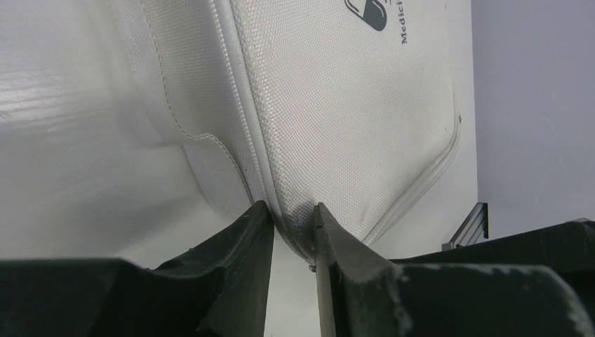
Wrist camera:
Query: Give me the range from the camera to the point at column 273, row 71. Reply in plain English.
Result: The distance from the camera to the point at column 273, row 71 is 12.5 centimeters.
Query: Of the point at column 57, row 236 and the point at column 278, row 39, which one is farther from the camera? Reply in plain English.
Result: Comparing the point at column 278, row 39 with the point at column 57, row 236, the object at greater depth is the point at column 57, row 236.
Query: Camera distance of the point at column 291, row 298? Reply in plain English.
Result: Measured from the camera, the point at column 291, row 298 is 26.7 centimeters away.
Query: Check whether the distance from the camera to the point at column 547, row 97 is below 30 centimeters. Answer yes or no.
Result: no
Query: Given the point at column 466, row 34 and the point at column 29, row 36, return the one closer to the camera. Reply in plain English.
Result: In the depth comparison of the point at column 466, row 34 and the point at column 29, row 36, the closer one is the point at column 29, row 36.
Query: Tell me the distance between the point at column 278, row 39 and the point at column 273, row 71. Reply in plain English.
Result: The 3D distance between the point at column 278, row 39 and the point at column 273, row 71 comes to 1.4 centimeters.
